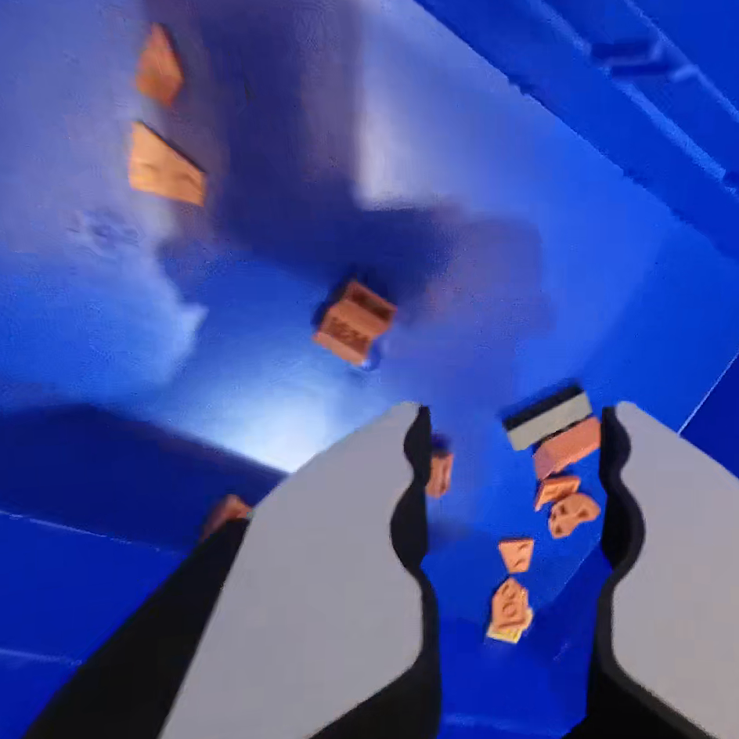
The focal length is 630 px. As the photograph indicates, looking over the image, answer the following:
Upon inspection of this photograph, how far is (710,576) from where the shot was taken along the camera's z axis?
7.4 cm

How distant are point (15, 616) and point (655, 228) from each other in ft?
0.727

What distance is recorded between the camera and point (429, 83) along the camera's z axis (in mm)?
183

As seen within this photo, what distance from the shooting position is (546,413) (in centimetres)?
22.0

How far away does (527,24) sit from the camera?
0.473ft

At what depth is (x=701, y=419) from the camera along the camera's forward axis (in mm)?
234

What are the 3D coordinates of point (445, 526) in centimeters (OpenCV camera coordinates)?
(3.1, 6.2, 24.1)

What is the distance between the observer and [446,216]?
0.197m

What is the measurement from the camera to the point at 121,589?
0.210m

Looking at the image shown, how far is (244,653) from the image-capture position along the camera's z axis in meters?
0.075

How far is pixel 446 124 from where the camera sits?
0.187m

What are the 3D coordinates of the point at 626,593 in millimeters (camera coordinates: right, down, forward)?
(33, 29, 74)

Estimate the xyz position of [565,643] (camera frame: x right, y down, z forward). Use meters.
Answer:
(0.086, 0.121, 0.253)

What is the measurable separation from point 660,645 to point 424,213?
153 millimetres
